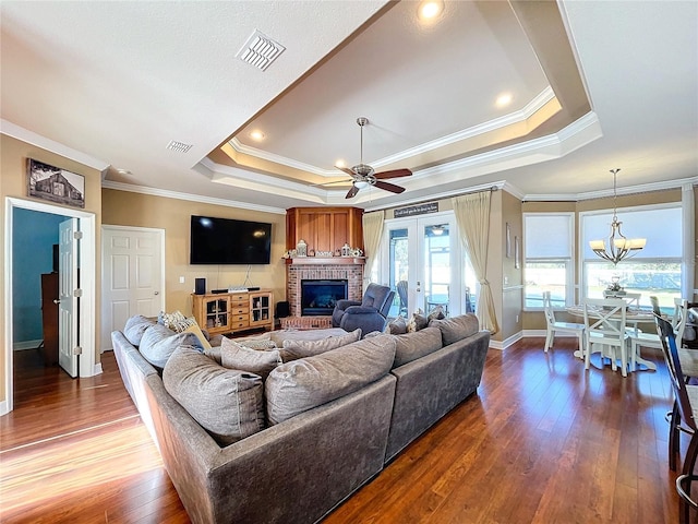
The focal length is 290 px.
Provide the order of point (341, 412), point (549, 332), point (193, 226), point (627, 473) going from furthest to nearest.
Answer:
point (193, 226)
point (549, 332)
point (627, 473)
point (341, 412)

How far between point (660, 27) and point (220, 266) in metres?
6.22

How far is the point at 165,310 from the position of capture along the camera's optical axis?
16.9 feet

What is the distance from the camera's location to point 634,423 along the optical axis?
2486mm

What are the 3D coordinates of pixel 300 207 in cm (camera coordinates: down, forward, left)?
(-120, 649, 108)

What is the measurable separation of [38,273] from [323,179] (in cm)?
506

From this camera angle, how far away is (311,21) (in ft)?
5.11

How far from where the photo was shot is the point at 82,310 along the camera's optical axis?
11.6ft

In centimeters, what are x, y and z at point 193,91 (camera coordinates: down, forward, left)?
(-127, 216, 116)

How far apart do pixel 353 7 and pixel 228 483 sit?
2.22 m

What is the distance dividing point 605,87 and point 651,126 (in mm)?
1064

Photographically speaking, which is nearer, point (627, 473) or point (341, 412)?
point (341, 412)

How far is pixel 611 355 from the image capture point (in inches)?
146

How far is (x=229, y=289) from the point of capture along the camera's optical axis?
5676mm

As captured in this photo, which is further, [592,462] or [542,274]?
[542,274]

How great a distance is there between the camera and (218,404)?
4.34 feet

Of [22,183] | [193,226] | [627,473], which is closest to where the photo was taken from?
[627,473]

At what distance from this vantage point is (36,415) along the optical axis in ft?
8.67

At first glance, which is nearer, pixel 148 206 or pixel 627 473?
pixel 627 473

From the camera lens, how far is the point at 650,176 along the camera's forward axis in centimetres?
420

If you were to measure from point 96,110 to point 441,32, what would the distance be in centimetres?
289

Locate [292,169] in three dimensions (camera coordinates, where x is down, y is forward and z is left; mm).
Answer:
(-1640, 5176, 1000)

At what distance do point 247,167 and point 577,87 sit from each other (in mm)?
4228
